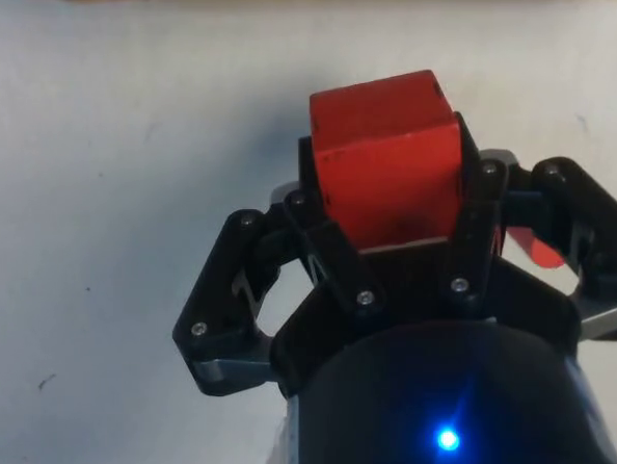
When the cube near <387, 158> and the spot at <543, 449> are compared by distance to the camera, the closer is the spot at <543, 449>.
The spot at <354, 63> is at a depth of 30.6 cm.
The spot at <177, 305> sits 36.4 cm from the camera.
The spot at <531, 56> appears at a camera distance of 31.9 cm.
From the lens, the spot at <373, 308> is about 13.3 cm away.
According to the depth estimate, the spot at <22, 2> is 26.9 cm from the camera.
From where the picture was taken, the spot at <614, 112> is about 34.4 cm away.
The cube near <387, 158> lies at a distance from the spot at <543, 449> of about 10.2 cm.
